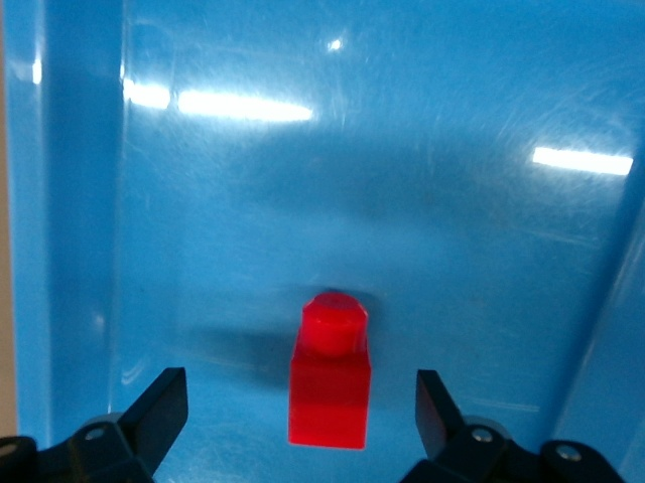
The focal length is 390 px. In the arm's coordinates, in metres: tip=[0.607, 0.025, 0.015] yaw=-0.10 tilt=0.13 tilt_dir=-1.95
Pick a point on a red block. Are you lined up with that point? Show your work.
Red block: at (330, 362)
Where the gripper would land: (301, 393)
Gap right in the image ≈ 0.012 m
Gap up in the image ≈ 0.017 m
Image right, in the arm's axes = (cos(yaw), sin(yaw)) = (cos(-0.10), sin(-0.10)) = (0.995, -0.100)
Image up, in the arm's axes = (-sin(yaw), cos(yaw)) = (0.100, 0.995)
Move = gap right × image right + gap up × image up = 0.012 × (0.995, -0.100) + 0.017 × (0.100, 0.995) = (0.014, 0.016) m
Goal = tip + move = (0.607, 0.025) + (0.014, 0.016) = (0.621, 0.041) m
Length of the move = √(0.014² + 0.016²) = 0.021 m
Lined up (within 0.02 m)? 0.021 ≥ 0.02, so no
